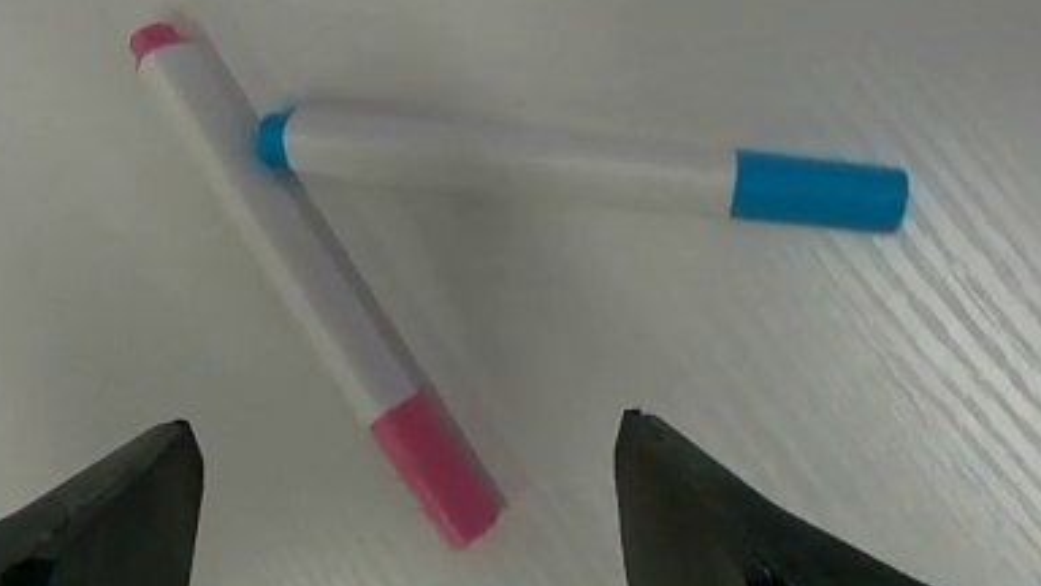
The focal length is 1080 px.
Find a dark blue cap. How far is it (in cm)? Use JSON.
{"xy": [779, 188], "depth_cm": 19.0}
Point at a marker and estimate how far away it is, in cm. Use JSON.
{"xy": [188, 80], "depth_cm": 21.6}
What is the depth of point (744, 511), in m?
0.105
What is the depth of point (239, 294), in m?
0.222
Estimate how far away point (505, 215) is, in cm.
21.0
